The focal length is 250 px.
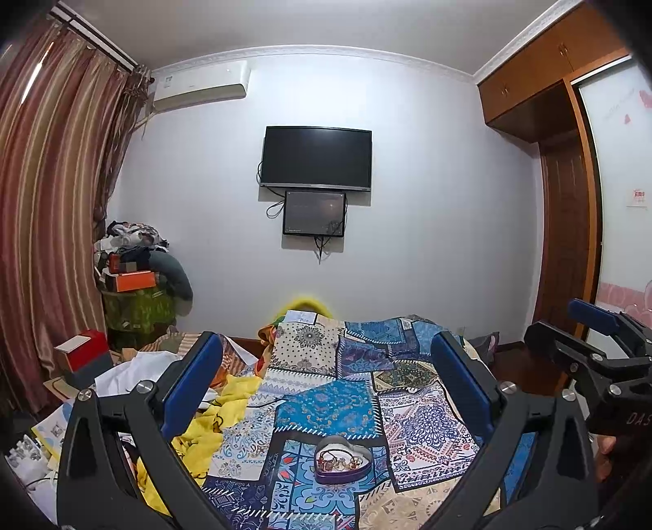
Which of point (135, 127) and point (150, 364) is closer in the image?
point (150, 364)

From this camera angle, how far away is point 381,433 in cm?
41.7

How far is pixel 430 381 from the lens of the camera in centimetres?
63.3

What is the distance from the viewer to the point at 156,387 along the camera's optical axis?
0.068 metres

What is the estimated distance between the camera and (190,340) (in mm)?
1068

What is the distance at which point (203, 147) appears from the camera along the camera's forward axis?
159.1 centimetres

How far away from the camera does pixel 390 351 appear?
90.4cm

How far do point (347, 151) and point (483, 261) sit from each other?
135.6 cm

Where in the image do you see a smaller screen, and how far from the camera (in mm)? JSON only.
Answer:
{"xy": [314, 213], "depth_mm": 1592}

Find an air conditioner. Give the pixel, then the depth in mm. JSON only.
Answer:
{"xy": [200, 85], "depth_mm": 1389}

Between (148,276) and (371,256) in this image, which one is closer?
(148,276)

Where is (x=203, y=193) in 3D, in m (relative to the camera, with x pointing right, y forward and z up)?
(-0.898, 1.626, 0.504)

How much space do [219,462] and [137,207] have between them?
80.58 inches

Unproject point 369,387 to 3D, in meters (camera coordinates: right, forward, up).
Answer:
(0.118, 0.621, -0.342)

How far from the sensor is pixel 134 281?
1.184 meters

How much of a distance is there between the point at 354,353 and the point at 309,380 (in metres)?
0.218

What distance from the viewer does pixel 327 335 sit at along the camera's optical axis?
0.881m

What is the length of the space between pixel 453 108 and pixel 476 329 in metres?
1.892

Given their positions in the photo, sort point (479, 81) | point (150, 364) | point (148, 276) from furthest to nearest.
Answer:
point (479, 81)
point (148, 276)
point (150, 364)

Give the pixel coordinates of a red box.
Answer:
(83, 348)

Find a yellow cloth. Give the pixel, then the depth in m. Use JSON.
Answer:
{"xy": [220, 420], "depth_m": 0.477}

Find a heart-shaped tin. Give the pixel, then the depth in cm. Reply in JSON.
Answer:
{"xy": [343, 473], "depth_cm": 28.4}

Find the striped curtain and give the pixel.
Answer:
(44, 228)
